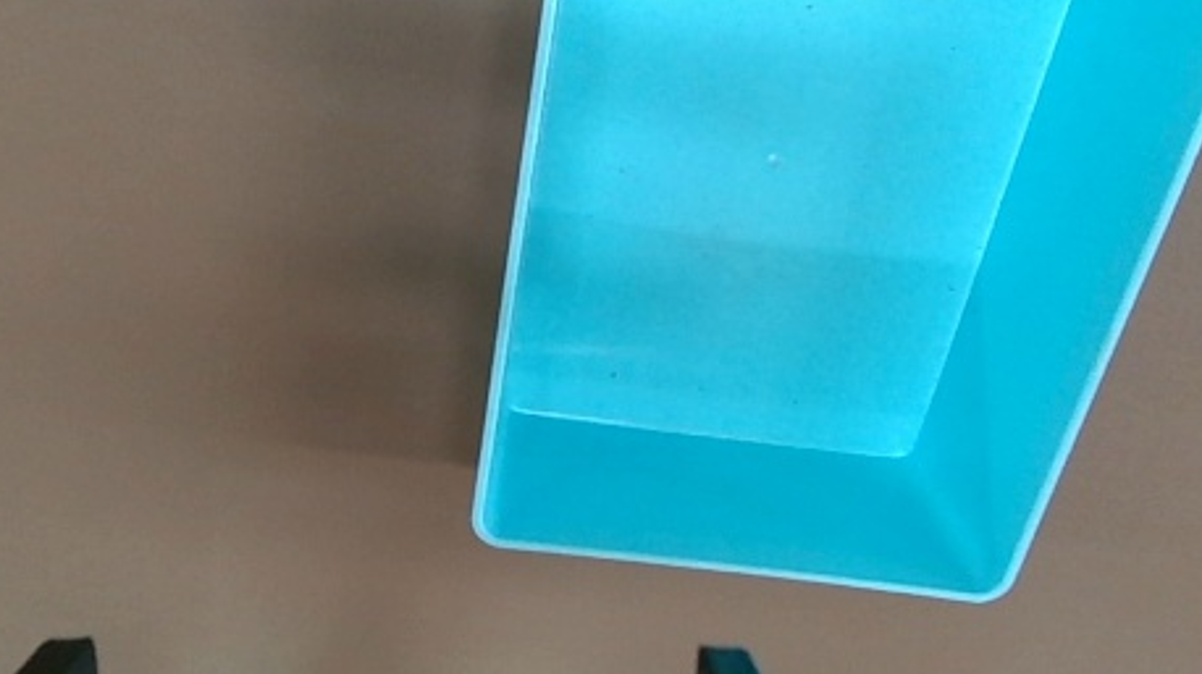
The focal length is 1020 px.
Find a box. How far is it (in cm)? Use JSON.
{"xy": [1066, 260], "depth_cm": 43.0}
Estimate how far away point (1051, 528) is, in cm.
55.6
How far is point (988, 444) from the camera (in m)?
0.475
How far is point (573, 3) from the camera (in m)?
0.452
